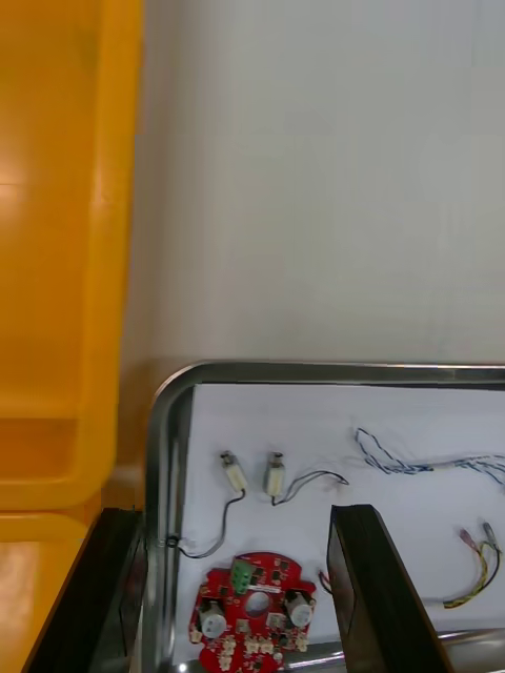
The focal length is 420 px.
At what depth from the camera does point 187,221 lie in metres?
0.255

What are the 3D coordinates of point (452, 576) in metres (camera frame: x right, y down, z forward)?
(0.173, 0.206, 0.336)

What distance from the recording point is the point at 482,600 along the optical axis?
0.346 meters

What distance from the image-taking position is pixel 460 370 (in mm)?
293

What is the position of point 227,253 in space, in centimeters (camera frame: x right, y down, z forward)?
(-0.9, -4.6, 26.3)

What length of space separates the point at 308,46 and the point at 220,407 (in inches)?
9.26

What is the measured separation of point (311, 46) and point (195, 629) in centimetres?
39.1

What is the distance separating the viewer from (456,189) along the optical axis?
291mm

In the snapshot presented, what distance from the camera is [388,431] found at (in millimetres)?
303

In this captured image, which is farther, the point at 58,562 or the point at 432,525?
the point at 432,525

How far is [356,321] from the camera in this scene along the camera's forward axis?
0.943 ft

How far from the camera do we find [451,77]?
0.279m

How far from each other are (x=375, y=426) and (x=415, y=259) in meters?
0.123

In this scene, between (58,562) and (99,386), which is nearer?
(99,386)

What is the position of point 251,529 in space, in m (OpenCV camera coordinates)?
(0.007, 0.143, 0.290)

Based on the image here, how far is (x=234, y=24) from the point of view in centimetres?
24.5

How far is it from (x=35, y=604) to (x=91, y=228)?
0.247 metres

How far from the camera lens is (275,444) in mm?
284

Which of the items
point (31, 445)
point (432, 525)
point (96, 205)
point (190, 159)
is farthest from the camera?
point (432, 525)

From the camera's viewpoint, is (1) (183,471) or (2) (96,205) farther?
(1) (183,471)

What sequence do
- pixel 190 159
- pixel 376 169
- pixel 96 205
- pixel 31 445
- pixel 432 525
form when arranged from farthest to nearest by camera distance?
pixel 432 525 → pixel 376 169 → pixel 190 159 → pixel 31 445 → pixel 96 205

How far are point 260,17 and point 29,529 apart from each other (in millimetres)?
309

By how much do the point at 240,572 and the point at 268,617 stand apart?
0.044 m
